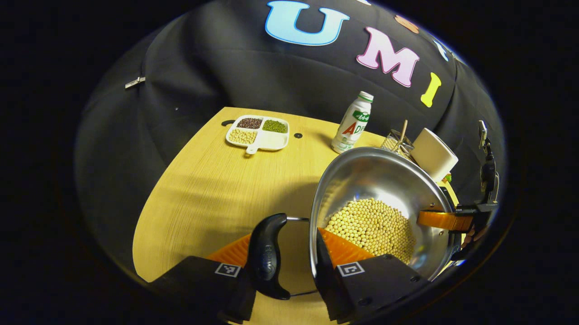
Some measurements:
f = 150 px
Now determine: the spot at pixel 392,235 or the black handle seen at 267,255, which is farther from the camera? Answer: The spot at pixel 392,235
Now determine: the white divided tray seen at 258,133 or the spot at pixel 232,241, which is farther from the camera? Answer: The white divided tray seen at 258,133
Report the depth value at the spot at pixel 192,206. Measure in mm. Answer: Approximately 197 millimeters
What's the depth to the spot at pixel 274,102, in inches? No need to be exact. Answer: Approximately 21 inches
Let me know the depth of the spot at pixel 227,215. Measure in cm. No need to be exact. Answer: Approximately 21 centimeters
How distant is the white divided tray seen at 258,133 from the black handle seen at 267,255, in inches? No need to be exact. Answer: Approximately 13 inches
